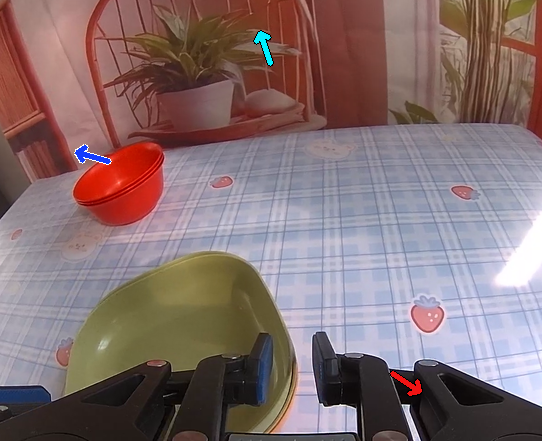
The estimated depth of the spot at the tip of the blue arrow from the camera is 26.3 inches.
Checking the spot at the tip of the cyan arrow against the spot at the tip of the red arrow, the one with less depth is the spot at the tip of the red arrow.
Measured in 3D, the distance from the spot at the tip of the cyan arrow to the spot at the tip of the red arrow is 22.0 inches.
